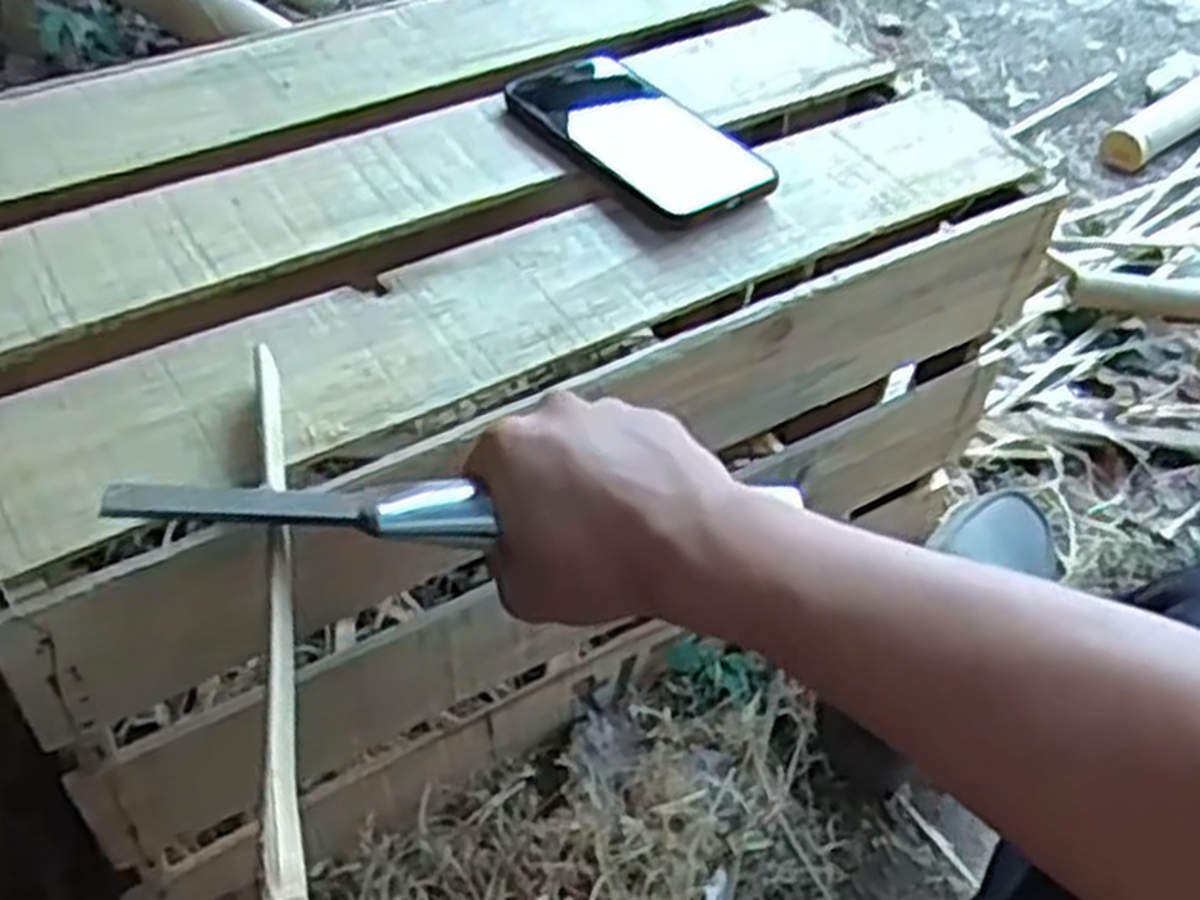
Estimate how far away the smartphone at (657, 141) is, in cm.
65.9
